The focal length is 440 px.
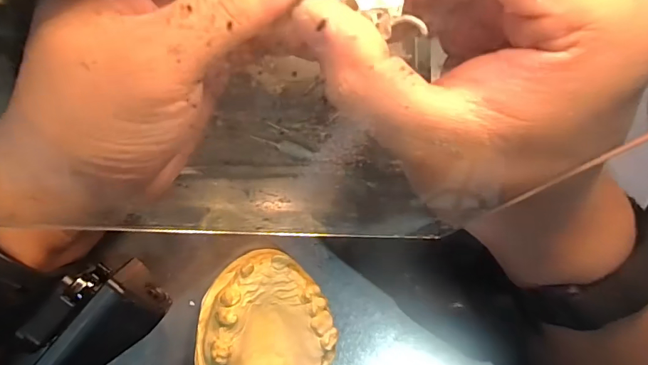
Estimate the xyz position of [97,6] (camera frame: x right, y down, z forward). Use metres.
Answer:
(-0.071, -0.055, 0.133)

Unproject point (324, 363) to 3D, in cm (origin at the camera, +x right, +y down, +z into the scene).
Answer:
(0.0, 9.7, 23.1)

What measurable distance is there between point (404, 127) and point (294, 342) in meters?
0.141

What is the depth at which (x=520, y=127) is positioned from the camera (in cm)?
12.6

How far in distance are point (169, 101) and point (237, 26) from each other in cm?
3.1

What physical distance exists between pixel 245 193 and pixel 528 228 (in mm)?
139

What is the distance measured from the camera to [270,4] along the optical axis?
0.444 feet

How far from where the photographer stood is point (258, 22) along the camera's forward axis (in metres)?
0.136

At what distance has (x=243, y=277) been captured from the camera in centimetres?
20.9

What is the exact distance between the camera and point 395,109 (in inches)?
5.14

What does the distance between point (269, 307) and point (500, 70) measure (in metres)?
0.157

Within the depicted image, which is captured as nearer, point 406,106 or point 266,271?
point 406,106

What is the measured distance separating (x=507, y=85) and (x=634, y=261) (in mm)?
103

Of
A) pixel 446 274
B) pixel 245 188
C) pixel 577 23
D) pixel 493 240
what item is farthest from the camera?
pixel 245 188

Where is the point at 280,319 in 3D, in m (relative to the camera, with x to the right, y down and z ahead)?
(-0.023, 0.072, 0.226)

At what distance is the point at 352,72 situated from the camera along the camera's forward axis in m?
0.127

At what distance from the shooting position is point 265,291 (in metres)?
0.218

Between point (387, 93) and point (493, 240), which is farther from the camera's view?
point (493, 240)

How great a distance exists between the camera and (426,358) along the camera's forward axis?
0.265 metres

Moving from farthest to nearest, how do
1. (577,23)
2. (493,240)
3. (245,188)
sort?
1. (245,188)
2. (493,240)
3. (577,23)

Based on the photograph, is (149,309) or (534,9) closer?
(534,9)

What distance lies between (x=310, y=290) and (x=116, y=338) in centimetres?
9.2

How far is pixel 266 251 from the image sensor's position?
227 mm
